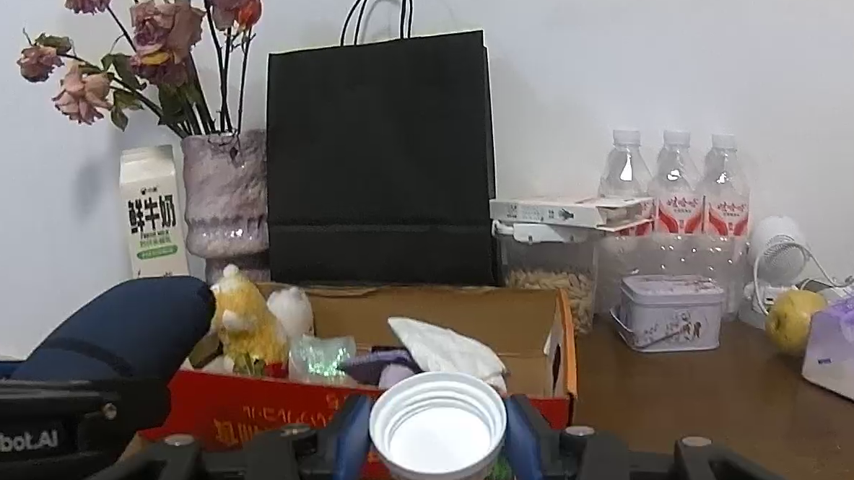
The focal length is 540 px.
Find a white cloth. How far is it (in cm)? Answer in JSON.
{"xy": [448, 344], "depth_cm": 37.2}
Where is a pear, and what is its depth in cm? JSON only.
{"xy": [795, 312], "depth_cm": 44.5}
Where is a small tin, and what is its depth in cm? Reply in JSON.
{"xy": [672, 312], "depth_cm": 50.2}
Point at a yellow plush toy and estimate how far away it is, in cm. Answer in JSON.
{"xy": [246, 319], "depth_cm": 43.6}
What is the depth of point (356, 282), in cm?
57.8
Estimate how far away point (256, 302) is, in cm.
44.7
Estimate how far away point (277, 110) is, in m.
0.557
